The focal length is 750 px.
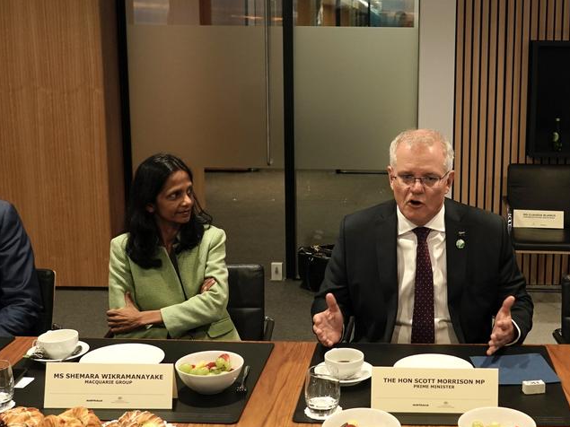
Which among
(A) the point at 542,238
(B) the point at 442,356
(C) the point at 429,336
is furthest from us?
(A) the point at 542,238

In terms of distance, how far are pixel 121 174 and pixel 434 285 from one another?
361 centimetres

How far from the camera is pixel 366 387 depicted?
2.03 metres

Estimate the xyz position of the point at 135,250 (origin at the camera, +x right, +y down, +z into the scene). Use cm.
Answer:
(-57, 14, 286)

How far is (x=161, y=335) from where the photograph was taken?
9.26 feet

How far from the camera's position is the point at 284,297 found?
5512mm

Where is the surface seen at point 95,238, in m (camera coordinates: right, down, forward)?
(-1.39, 0.18, 5.52)

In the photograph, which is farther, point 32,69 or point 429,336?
point 32,69

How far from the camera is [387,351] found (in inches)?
89.2

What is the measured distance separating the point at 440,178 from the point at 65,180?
3.58 metres

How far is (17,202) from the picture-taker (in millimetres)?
5464

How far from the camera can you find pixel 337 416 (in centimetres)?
171

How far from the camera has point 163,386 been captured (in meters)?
1.95

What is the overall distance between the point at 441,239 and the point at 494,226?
0.20 m

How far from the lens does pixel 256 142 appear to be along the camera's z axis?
5.73m

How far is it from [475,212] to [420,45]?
2.83 m

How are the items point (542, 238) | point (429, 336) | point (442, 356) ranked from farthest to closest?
1. point (542, 238)
2. point (429, 336)
3. point (442, 356)

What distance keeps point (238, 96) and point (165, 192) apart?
294cm

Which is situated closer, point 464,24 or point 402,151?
point 402,151

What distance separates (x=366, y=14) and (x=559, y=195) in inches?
74.7

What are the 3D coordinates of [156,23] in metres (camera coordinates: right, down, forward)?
(-0.96, -1.42, 5.56)

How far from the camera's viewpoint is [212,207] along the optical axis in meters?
6.05
